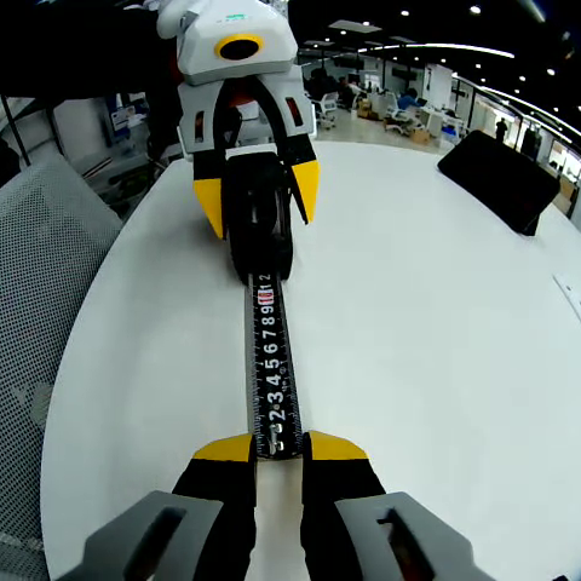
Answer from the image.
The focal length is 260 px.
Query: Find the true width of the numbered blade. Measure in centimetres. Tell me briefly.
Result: Around 2.4 centimetres across.
